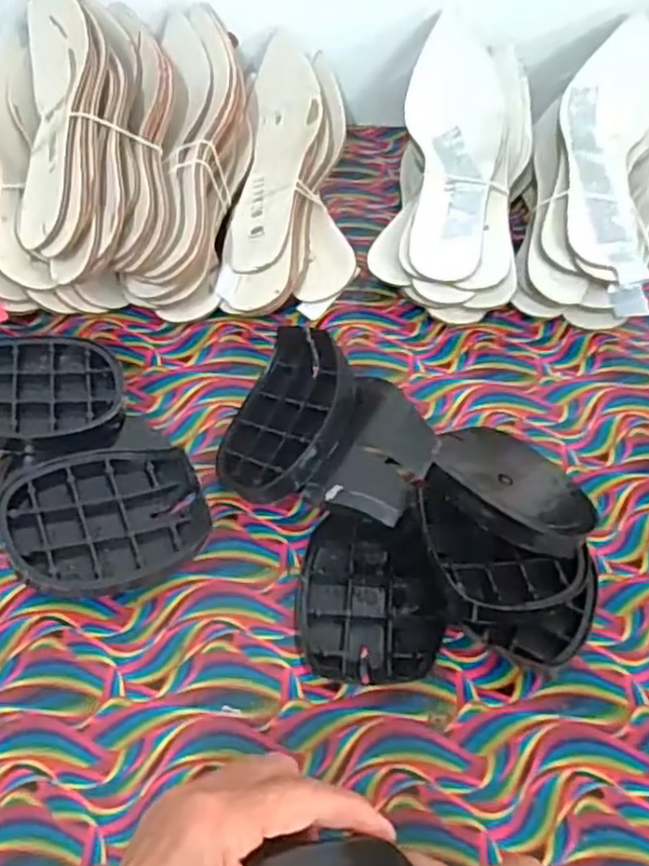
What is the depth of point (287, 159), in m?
0.58
